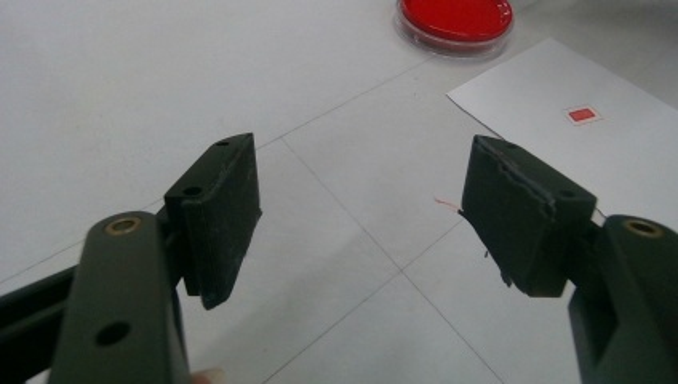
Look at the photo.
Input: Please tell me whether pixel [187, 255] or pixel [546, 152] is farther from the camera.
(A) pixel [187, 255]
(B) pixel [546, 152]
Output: B
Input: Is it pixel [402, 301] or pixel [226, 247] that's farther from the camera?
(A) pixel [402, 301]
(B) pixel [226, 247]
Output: A
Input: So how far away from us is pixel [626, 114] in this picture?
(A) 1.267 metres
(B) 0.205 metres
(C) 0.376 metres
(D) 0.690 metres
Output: B
